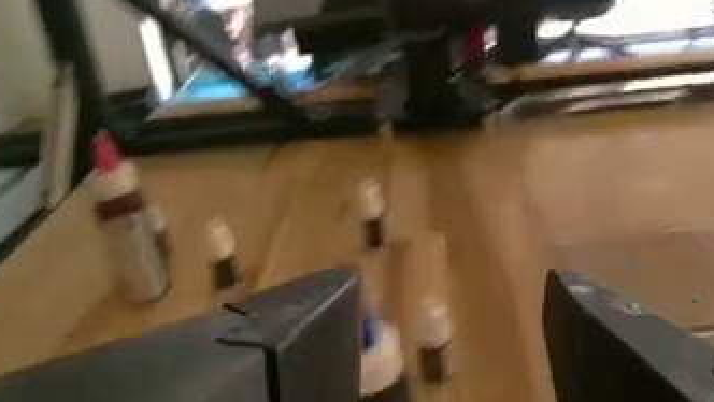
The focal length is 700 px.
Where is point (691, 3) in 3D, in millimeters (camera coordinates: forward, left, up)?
(2944, -1461, 863)

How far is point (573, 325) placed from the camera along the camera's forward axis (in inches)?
3.57

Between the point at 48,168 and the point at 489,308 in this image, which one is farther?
the point at 48,168

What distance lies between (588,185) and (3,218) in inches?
20.43

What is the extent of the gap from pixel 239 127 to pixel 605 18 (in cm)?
273.3

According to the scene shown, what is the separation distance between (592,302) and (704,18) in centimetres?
333.4

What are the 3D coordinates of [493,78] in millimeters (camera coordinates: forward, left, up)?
(778, -155, 138)

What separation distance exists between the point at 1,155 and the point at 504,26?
673 mm

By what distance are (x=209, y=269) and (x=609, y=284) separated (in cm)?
28.2

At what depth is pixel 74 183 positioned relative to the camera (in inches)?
28.21

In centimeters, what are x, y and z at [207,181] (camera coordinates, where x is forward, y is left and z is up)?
(67.7, 14.1, 1.9)

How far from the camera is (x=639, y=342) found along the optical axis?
77mm

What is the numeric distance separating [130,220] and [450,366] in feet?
0.750

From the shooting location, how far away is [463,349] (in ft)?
1.321

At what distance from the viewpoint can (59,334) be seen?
18.77 inches

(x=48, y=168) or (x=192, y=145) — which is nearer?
(x=48, y=168)

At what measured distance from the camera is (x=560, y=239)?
492mm

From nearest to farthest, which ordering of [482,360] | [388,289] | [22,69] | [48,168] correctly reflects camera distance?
[482,360], [388,289], [48,168], [22,69]

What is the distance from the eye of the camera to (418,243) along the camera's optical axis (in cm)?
51.7

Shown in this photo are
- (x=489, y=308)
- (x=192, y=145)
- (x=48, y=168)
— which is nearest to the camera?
(x=489, y=308)

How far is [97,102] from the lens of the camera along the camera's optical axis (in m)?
0.731

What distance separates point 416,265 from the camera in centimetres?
49.1

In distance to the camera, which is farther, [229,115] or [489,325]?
[229,115]
